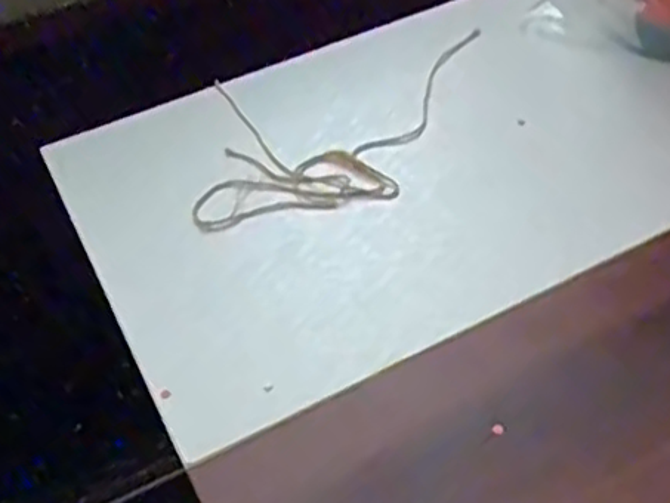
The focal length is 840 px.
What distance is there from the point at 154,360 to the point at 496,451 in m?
0.178

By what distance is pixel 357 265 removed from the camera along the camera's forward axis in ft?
1.555

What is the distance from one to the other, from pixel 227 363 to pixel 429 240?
133 millimetres

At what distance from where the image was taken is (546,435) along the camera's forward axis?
38.9cm

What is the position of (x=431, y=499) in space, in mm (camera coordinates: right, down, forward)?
(43, 110, 373)

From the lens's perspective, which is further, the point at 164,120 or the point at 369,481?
the point at 164,120

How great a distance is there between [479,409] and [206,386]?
0.135 metres

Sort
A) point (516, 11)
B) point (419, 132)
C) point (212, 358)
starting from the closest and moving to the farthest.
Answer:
point (212, 358)
point (419, 132)
point (516, 11)

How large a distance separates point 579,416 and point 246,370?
165 mm

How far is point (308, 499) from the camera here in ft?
1.224

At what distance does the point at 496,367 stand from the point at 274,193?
188 millimetres

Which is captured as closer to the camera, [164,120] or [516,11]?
[164,120]

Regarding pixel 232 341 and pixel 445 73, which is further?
pixel 445 73

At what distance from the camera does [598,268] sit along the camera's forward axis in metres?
0.455

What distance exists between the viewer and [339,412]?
16.02 inches

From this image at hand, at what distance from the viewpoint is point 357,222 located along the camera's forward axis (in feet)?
1.653

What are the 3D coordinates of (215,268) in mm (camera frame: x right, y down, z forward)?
(-68, 10, 483)

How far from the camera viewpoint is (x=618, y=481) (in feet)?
1.222

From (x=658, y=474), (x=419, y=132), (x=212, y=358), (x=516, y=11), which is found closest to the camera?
(x=658, y=474)

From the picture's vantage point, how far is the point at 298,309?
45.5cm

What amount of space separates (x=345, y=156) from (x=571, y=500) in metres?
0.264

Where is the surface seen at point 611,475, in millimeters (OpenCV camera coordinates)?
(124, 100, 374)

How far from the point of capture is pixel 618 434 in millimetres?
387
